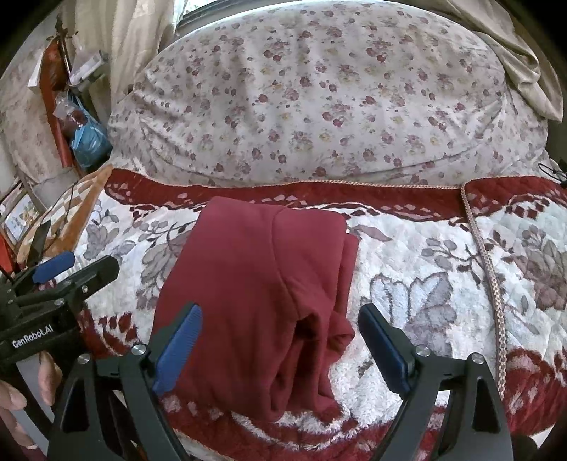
Prompt: depth of the surface at <173, 360>
Response: Around 7.2 centimetres.

Prompt: Ranking the surface at <177, 362> and the dark red garment @ <255, 284> by distance from the camera, which comes out farther?
Response: The dark red garment @ <255, 284>, by depth.

Prompt: Compared with the surface at <195, 93>, is the fleecy floral blanket @ <425, 248> closer to the camera? (Y/N)
Response: Y

Prompt: what depth is the surface at <358, 171> at
Response: The surface at <358, 171> sits about 43.7 centimetres away.

Prompt: Estimate the depth separation of the surface at <171, 211> relative to the surface at <446, 303>.
Response: About 26.8 centimetres.

Prompt: What's the camera depth reading for the surface at <123, 282>?
Response: Roughly 30.5 centimetres from the viewpoint.

